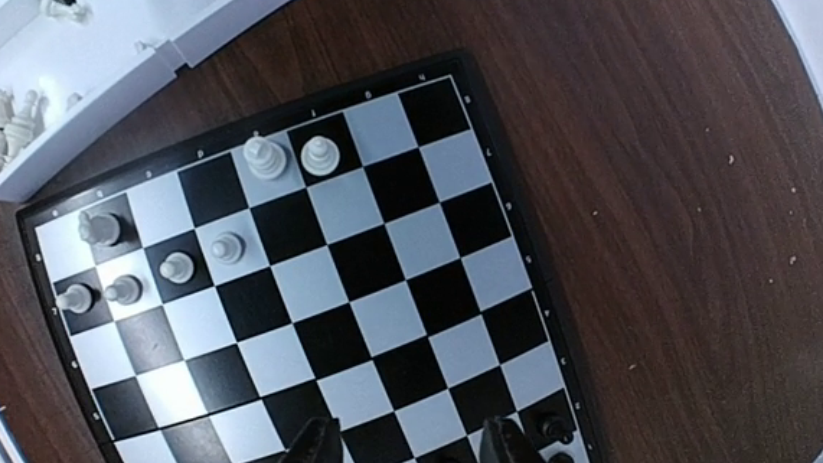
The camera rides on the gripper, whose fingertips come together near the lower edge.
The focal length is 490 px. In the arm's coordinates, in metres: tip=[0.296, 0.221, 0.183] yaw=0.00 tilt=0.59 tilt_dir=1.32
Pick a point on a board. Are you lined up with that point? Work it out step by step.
Board: at (388, 305)
Where the gripper would land: (361, 337)
Error right in the image ≈ 0.014 m
Error up in the image ≈ 0.017 m
Image right, in the arm's axes = (cos(yaw), sin(yaw)) = (cos(0.00), sin(0.00)) = (1.000, 0.000)
Image up, in the arm's axes = (-sin(yaw), cos(yaw)) = (0.000, 1.000)
Move = error right · image right + error up · image up = 0.014 · (1.000, 0.000) + 0.017 · (0.000, 1.000) = (0.014, 0.017) m
Goal = tip + move = (0.296, 0.221) + (0.014, 0.017) = (0.310, 0.238) m
Length of the move = √(0.014² + 0.017²) = 0.022 m
Lined up (within 0.02 m)? 0.022 ≥ 0.02, so no
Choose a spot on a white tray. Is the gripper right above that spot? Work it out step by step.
White tray: at (167, 5)
Where the gripper would land: (361, 337)
Error right in the image ≈ -0.119 m
Error up in the image ≈ 0.190 m
Image right, in the arm's axes = (cos(yaw), sin(yaw)) = (cos(0.00), sin(0.00)) = (1.000, 0.000)
Image up, in the arm's axes = (-sin(yaw), cos(yaw)) = (0.000, 1.000)
Move = error right · image right + error up · image up = -0.119 · (1.000, 0.000) + 0.190 · (0.000, 1.000) = (-0.119, 0.190) m
Goal = tip + move = (0.296, 0.221) + (-0.119, 0.190) = (0.177, 0.411) m
Length of the move = √((-0.119)² + 0.190²) = 0.224 m
Lined up (within 0.02 m)? 0.224 ≥ 0.02, so no
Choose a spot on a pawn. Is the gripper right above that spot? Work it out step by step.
Pawn: at (176, 269)
Where the gripper would land: (361, 337)
Error right in the image ≈ -0.096 m
Error up in the image ≈ 0.035 m
Image right, in the arm's axes = (cos(yaw), sin(yaw)) = (cos(0.00), sin(0.00)) = (1.000, 0.000)
Image up, in the arm's axes = (-sin(yaw), cos(yaw)) = (0.000, 1.000)
Move = error right · image right + error up · image up = -0.096 · (1.000, 0.000) + 0.035 · (0.000, 1.000) = (-0.096, 0.035) m
Goal = tip + move = (0.296, 0.221) + (-0.096, 0.035) = (0.200, 0.256) m
Length of the move = √((-0.096)² + 0.035²) = 0.102 m
Lined up (within 0.02 m)? 0.102 ≥ 0.02, so no
